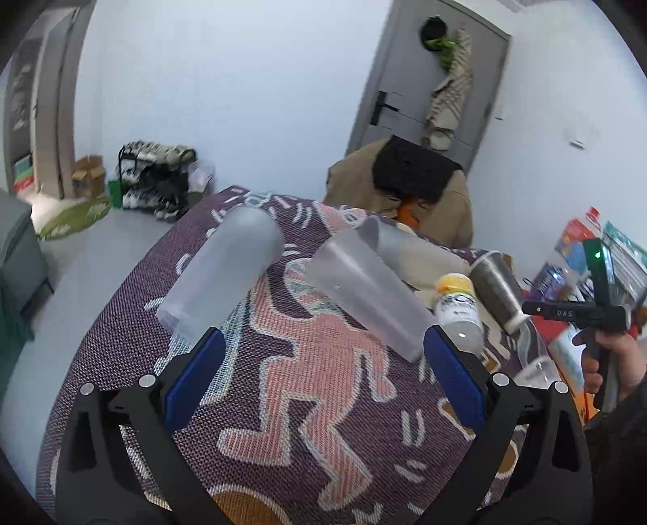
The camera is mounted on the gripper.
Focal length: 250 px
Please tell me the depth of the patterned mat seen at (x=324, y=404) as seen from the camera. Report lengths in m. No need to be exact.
The patterned mat seen at (x=324, y=404) sits about 0.20 m away.

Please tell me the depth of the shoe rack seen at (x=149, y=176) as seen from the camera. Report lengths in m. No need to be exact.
The shoe rack seen at (x=149, y=176) sits about 1.38 m away.

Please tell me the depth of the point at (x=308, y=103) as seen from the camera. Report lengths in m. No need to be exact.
The point at (x=308, y=103) sits about 1.33 m away.

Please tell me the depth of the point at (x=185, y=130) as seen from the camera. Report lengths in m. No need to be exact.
The point at (x=185, y=130) sits about 1.39 m away.

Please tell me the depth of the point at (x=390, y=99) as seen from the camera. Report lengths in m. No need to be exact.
The point at (x=390, y=99) sits about 1.29 m away.

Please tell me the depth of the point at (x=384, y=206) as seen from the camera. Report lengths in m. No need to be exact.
The point at (x=384, y=206) sits about 0.93 m away.

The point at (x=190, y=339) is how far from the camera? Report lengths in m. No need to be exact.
Looks like 0.20 m.

